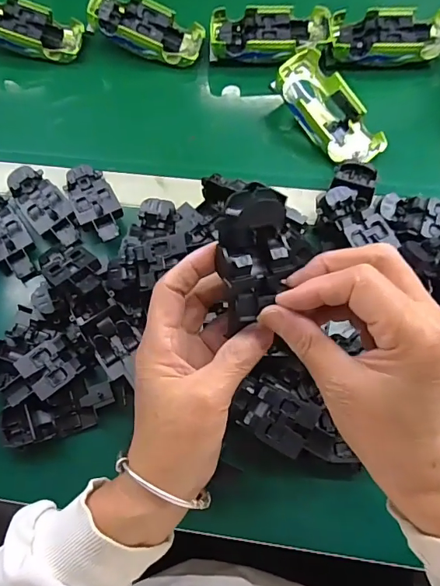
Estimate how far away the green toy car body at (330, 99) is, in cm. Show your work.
Edge pixels: (288, 58), (369, 163)
True size ≈ 14.0 cm
Size in pixels = √((369 - 288)² + (163 - 58)²) = 133 px
Focal length ≈ 430 px
Distance = focal length × true size / size in pixels = 430 × 14.0 / 133 = 45.3 cm
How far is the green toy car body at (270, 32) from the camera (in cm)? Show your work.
Edge pixels: (209, 35), (331, 35)
True size ≈ 13.9 cm
Size in pixels = 331 - 209 = 122 px
Distance = focal length × true size / size in pixels = 430 × 13.9 / 122 = 49.0 cm
